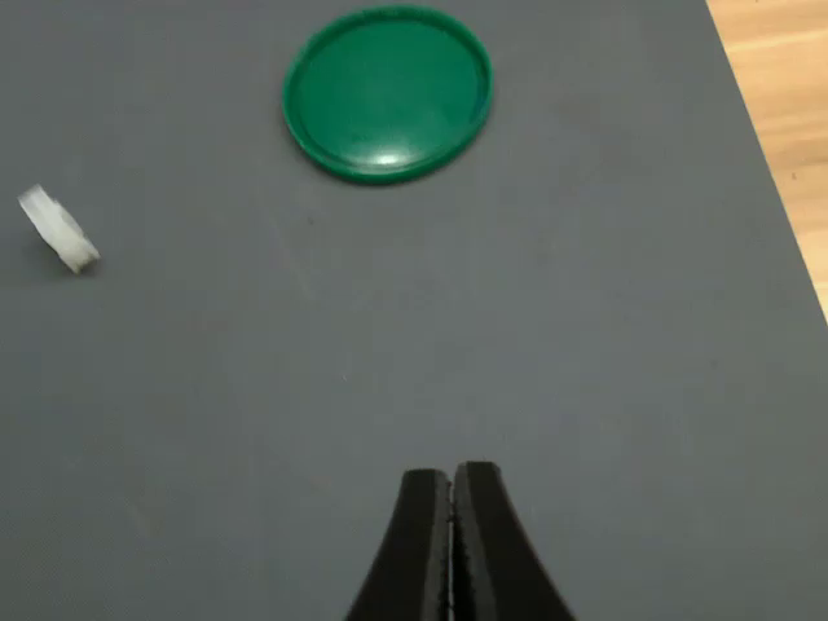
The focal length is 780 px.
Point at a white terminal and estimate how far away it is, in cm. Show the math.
Position in the image: (60, 232)
Edges: (43, 239), (72, 217)
Apparent size = √((72 - 43)² + (239 - 217)²) = 36 px
Physical size ≈ 1.4 cm
Depth = focal length × physical size / apparent size = 780 × 1.4 / 36 = 30.3 cm
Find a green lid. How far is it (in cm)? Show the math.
Position in the image: (386, 91)
Edges: (282, 111), (493, 79)
Apparent size = √((493 - 282)² + (111 - 79)²) = 213 px
Physical size ≈ 8.8 cm
Depth = focal length × physical size / apparent size = 780 × 8.8 / 213 = 32.2 cm
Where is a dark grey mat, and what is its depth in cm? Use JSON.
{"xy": [518, 337], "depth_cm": 28.3}
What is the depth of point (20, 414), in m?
0.29
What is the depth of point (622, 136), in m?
0.31
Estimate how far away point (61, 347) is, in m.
0.30
